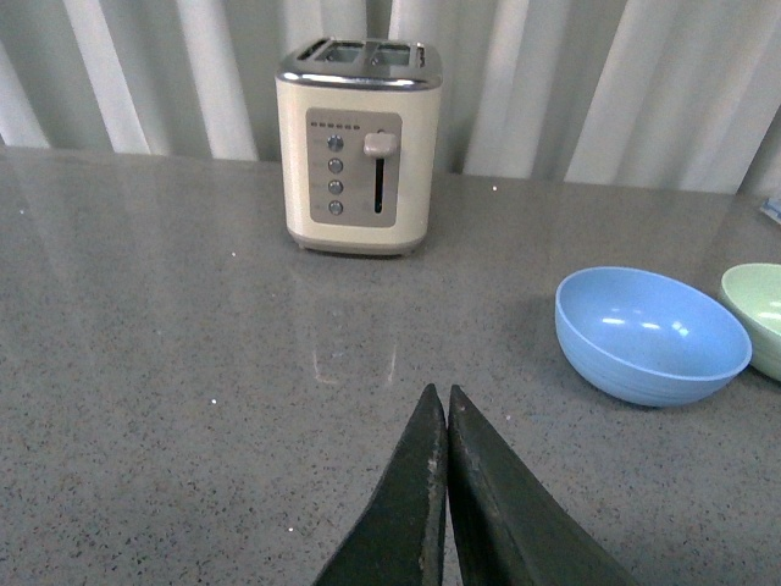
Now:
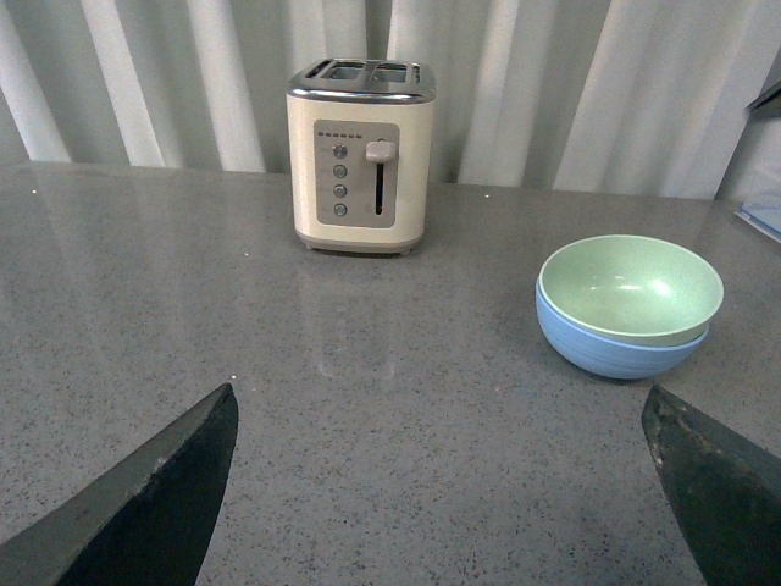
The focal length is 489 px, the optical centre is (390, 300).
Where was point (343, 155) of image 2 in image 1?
[339, 148]
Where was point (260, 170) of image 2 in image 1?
[252, 158]
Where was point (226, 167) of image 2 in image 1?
[215, 155]
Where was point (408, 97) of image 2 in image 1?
[411, 83]
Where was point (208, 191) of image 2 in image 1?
[195, 180]
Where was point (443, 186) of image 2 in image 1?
[447, 176]
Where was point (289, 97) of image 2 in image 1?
[279, 82]
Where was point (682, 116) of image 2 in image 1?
[706, 104]
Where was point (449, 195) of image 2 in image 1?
[454, 187]
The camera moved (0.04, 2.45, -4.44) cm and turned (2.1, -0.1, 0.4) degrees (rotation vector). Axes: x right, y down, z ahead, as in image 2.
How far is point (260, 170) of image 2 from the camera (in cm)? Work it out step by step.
Match in image 1: (252, 158)
Lens distortion: small
With the camera's turn undone = (252, 158) rotated by (-2.1, 0.1, -0.4) degrees = (253, 178)
Parallax in y = 178 - 170 = 8 px, too small to triangulate
Estimated depth ≈ 82.4 cm
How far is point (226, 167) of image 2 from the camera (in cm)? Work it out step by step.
Match in image 1: (215, 155)
Lens distortion: small
With the camera's turn undone = (215, 155) rotated by (-2.1, 0.1, -0.4) degrees = (217, 176)
Parallax in x = 217 - 226 = -9 px, too small to triangulate
Estimated depth ≈ 82.6 cm
